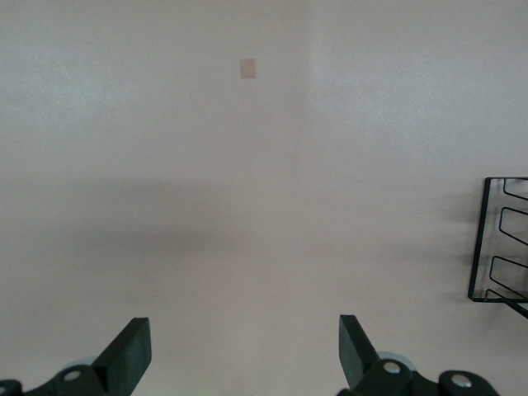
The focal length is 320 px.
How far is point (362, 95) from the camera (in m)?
0.515
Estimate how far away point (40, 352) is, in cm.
61.6
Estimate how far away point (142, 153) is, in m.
0.539
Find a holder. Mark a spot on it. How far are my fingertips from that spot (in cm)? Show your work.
Where the fingertips would meet: at (246, 322), depth ≈ 16.4 cm
Holder: at (478, 247), depth ≈ 55.9 cm
Forward = object depth - fingertip depth = 55.9 - 16.4 = 39.5 cm
Right of the fingertips ≈ 38.4 cm
Down from the fingertips ≈ 2.0 cm
Total distance = √(forward² + right² + down²) = √(39.5² + 38.4² + 2.0²) = 55.1 cm
